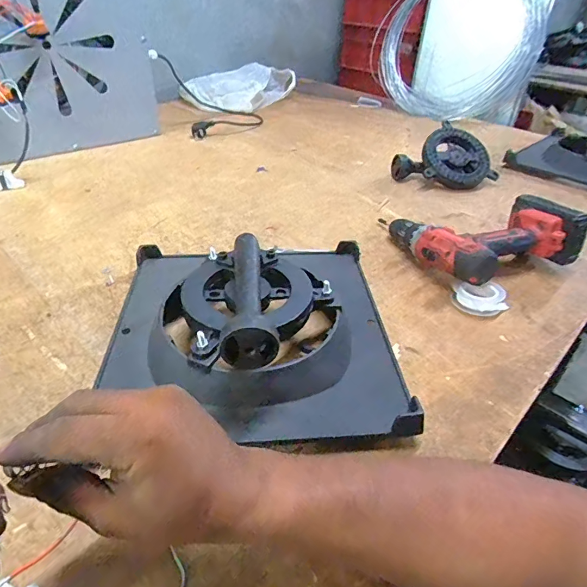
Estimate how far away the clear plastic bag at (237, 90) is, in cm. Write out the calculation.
Opposite edges: (183, 99), (294, 71)
Physical span ~ 35.6 cm
Apparent span = sqrt((294 - 183)**2 + (99 - 71)**2) = 114 px
Focal length ~ 420 px
Depth = focal length * physical span / apparent span = 420 * 35.6 / 114 = 131.2 cm
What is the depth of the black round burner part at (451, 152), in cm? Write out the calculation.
Opposite edges: (391, 160), (498, 176)
Physical span ~ 21.5 cm
Apparent span = sqrt((498 - 391)**2 + (176 - 160)**2) = 108 px
Depth = focal length * physical span / apparent span = 420 * 21.5 / 108 = 83.6 cm
